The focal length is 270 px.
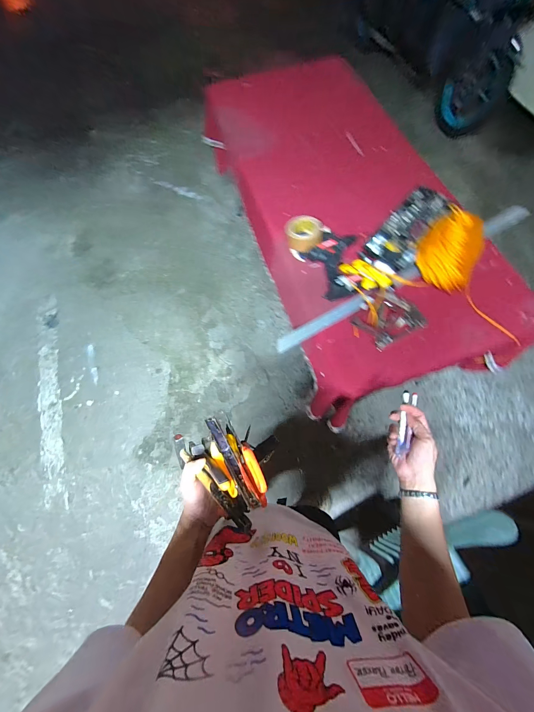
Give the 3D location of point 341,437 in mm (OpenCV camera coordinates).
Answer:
(390, 427, 1435)

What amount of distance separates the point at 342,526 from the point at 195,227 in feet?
6.60

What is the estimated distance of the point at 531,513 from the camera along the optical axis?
4.203 ft

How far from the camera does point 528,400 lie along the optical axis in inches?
58.89

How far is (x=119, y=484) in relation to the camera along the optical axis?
137.3cm

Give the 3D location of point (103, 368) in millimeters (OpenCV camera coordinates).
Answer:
(-934, 70, 1569)

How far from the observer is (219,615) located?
10.71 inches

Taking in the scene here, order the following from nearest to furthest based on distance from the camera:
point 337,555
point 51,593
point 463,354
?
point 337,555 < point 463,354 < point 51,593

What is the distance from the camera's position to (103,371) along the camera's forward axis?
1560mm

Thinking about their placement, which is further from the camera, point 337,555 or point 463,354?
point 463,354

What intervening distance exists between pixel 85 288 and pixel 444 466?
2.31 metres

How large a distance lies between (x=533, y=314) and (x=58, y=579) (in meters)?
2.15

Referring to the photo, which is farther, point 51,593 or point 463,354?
point 51,593

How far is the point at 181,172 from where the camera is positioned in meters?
2.16

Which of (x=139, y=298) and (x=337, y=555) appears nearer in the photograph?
(x=337, y=555)

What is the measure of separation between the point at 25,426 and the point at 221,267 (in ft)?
4.70

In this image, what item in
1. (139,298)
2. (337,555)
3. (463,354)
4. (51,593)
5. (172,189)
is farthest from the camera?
(172,189)

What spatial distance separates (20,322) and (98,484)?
3.827 ft

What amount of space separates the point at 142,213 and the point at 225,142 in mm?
964

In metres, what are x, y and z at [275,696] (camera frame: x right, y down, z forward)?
(0.006, 0.242, 0.196)

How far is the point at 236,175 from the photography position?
1.35 metres

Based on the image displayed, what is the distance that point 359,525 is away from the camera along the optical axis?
4.228 ft

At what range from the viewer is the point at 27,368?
162.5 centimetres
